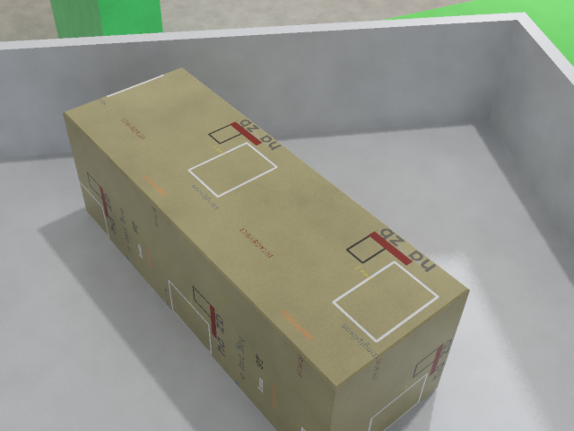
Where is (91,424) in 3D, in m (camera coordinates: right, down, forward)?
(-0.082, 0.088, 0.281)

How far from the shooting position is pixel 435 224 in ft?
1.23

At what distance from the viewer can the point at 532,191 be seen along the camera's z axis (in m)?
0.40

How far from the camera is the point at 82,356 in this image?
0.30 meters

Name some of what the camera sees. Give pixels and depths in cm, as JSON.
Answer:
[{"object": "box", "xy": [265, 258], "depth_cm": 25.9}]

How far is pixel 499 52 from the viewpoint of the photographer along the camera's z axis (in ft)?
1.36

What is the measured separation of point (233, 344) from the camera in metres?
0.28

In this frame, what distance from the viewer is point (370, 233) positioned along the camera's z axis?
271 millimetres

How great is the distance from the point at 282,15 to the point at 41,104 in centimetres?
215.1

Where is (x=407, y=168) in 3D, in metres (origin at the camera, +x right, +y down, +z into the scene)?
(0.074, -0.029, 0.409)

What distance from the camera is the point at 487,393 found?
0.30 meters

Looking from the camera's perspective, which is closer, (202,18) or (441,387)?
(441,387)

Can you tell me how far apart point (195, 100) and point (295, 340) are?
0.15 meters

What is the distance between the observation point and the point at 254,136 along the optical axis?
0.32 meters

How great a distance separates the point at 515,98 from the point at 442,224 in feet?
0.33

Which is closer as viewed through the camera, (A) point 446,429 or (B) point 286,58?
(A) point 446,429

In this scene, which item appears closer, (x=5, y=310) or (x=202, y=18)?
(x=5, y=310)

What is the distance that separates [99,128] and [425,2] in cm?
242.9
